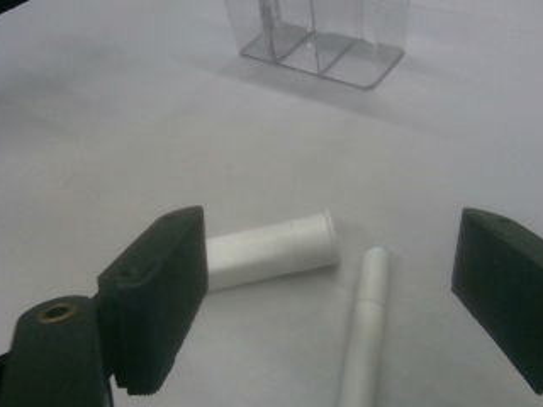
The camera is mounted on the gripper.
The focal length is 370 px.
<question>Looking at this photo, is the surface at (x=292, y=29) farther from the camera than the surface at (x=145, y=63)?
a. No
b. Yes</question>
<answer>a</answer>
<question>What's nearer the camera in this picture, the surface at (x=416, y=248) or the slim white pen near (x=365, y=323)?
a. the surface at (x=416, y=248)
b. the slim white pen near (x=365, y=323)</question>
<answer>b</answer>
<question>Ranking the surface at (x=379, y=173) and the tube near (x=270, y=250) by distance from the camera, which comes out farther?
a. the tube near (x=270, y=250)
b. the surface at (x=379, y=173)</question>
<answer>b</answer>
